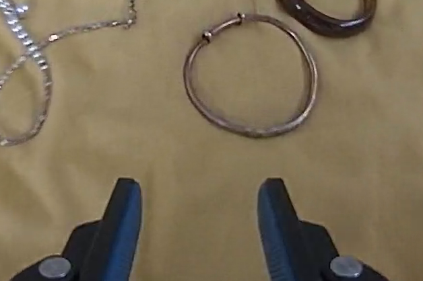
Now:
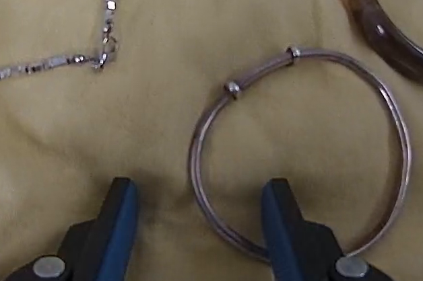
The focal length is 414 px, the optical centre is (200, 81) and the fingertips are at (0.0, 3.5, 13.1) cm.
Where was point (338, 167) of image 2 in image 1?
[273, 75]
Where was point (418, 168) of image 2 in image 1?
[324, 83]
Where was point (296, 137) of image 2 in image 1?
[247, 62]
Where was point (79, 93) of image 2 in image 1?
[117, 42]
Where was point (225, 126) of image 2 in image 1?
[204, 57]
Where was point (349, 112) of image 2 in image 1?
[276, 49]
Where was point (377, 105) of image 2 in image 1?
[294, 46]
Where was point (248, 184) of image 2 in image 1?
[219, 86]
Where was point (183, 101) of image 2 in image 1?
[178, 46]
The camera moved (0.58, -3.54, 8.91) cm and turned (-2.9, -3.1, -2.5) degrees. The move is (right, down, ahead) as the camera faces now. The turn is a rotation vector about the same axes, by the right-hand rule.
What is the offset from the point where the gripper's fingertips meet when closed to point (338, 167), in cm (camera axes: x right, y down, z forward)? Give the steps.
Same point in image 1: (273, 75)
Lens distortion: large, but it mostly cancels out here
Corrected for the turn = (273, 75) rotated by (2.9, 3.1, 2.5) degrees = (297, 58)
Parallax in y = 58 - 167 = -109 px
Pixels from centre = 58 - 81 = -23 px
Depth = (focal length * move down - pixels from centre * move ahead) / parallax = (414 * (-3.54) - (-23) * 8.91) / (-109) = (-1465.56 - (-204.93)) / (-109) = -1260.63 / (-109) = 11.6 cm
Right of the camera ~ 4.1 cm
Down from the camera ~ 2.5 cm
Offset = (right, down, depth) - fingertips = (4.1, 2.5, 11.6) - (0.0, 3.5, 13.1) = (4.1, -1.0, -1.5) cm
Would closing now pinch that exact spot? maybe
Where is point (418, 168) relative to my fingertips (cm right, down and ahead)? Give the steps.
Same point in image 1: (324, 83)
Lens distortion: too large to triangulate
Depth ~ 12.1 cm
Right of the camera ~ 7.2 cm
Down from the camera ~ 2.9 cm
Offset = (right, down, depth) - fingertips = (7.2, 2.9, 12.1) - (0.0, 3.5, 13.1) = (7.2, -0.6, -1.0) cm
Would closing now pinch that exact spot? no
